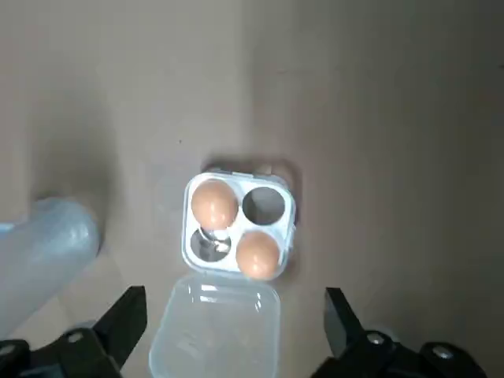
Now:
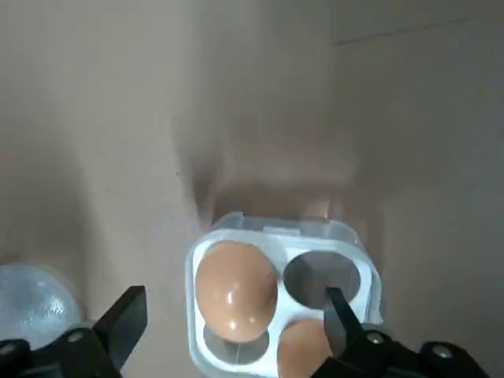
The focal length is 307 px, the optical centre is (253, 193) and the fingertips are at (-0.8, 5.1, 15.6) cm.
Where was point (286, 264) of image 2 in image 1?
[244, 196]
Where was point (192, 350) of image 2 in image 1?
[183, 250]
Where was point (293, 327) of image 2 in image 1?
[246, 237]
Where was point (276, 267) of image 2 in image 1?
[238, 196]
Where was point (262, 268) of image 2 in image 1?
[230, 194]
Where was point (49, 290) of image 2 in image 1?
[77, 217]
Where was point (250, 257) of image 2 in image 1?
[224, 187]
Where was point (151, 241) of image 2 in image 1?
[158, 183]
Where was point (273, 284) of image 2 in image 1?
[235, 204]
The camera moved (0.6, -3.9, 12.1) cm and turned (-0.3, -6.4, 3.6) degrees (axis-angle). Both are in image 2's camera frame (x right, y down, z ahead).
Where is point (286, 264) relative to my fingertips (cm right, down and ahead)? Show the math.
Match in image 1: (244, 196)
Lens distortion: small
With the camera's turn undone = (244, 196) rotated by (0.3, 6.4, -3.6) degrees = (278, 194)
Disparity in y = 194 − 264 = -70 px
Pixels from centre = 194 − 193 = 1 px
Depth = (focal length × move down − pixels from centre × move ahead) / disparity = (307 × (-3.9) − 1 × 12.1) / (-70) = (-1197.3 − 12.1) / (-70) = -1209.4 / (-70) = 17.3 cm
Right of the camera = (x − centre x) × depth / focal length = (286 − 253) × 17.3 / 307 = 1.9 cm
Down from the camera = (y − centre y) × depth / focal length = (264 − 193) × 17.3 / 307 = 4.0 cm
Offset = (right, down, depth) − fingertips = (1.9, 4.0, 17.3) − (-0.8, 5.1, 15.6) = (2.7, -1.1, 1.7) cm
Would the fingertips close on that exact spot? no
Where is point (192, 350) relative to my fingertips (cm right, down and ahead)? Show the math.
Match in image 1: (183, 250)
Lens distortion: small
With the camera's turn undone = (183, 250) rotated by (0.3, 6.4, -3.6) degrees = (222, 250)
Disparity in y = 250 − 350 = -100 px
Pixels from centre = 250 − 193 = 57 px
Depth = (focal length × move down − pixels from centre × move ahead) / disparity = (307 × (-3.9) − 57 × 12.1) / (-100) = (-1197.3 − 689.7) / (-100) = -1887 / (-100) = 18.9 cm
Right of the camera = (x − centre x) × depth / focal length = (192 − 253) × 18.9 / 307 = -3.8 cm
Down from the camera = (y − centre y) × depth / focal length = (350 − 193) × 18.9 / 307 = 9.7 cm
Offset = (right, down, depth) − fingertips = (-3.8, 9.7, 18.9) − (-0.8, 5.1, 15.6) = (-3.0, 4.6, 3.3) cm
Would the fingertips close on that exact spot? no
